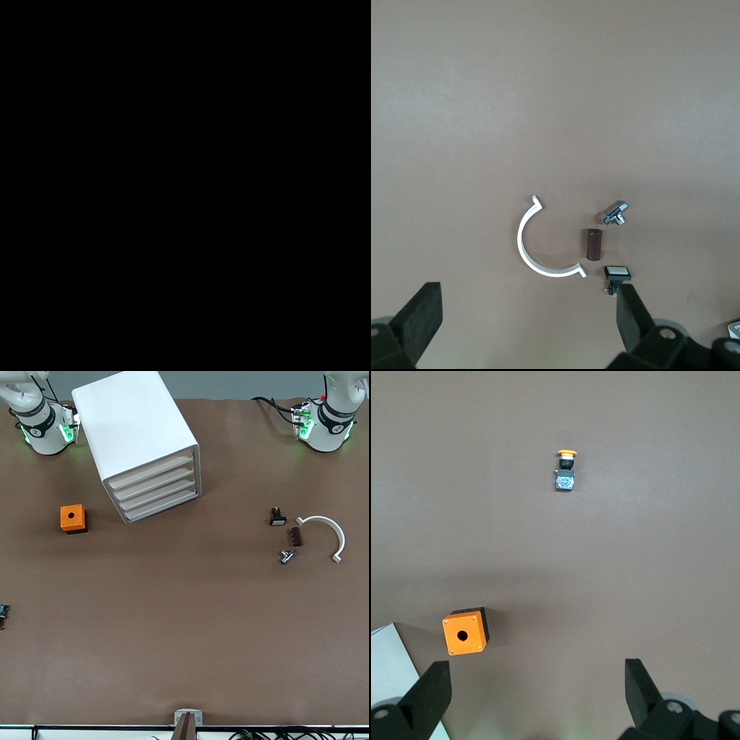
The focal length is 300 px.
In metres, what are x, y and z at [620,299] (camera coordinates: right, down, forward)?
(0.032, 0.057, 0.147)

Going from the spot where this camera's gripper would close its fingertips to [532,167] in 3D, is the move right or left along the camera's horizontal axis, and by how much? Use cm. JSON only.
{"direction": "left", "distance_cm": 3.3}

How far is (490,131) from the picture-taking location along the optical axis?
58.8 cm

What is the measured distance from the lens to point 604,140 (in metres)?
0.602

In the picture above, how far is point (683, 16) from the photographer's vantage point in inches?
22.65

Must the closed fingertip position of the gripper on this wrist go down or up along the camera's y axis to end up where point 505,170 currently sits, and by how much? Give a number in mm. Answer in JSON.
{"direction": "up", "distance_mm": 91}

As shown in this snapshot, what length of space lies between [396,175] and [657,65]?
56.2cm

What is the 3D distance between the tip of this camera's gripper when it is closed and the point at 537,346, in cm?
58.2

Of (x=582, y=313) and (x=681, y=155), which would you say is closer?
(x=681, y=155)

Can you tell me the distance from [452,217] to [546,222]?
0.637 ft

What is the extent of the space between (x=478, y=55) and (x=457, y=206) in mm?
299

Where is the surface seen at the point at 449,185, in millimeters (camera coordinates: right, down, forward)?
(-215, 1, 599)

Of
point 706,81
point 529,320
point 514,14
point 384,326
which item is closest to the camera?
point 384,326

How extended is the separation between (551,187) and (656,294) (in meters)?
0.336

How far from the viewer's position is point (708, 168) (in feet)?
2.041

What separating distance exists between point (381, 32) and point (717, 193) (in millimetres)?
740

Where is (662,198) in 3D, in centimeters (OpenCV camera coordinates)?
(22.3, 2.8, 62.6)

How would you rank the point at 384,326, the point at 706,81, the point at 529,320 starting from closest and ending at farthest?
1. the point at 384,326
2. the point at 706,81
3. the point at 529,320

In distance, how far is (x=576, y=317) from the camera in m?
0.656

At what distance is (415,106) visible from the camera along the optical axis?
57.3 cm

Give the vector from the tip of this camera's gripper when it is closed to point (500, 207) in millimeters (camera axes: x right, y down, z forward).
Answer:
(-99, -17, 448)

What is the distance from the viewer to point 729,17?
1.904ft

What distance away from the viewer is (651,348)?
0.098 m

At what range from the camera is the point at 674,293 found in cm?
66.0

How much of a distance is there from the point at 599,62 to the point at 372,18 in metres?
0.433

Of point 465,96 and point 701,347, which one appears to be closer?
point 701,347
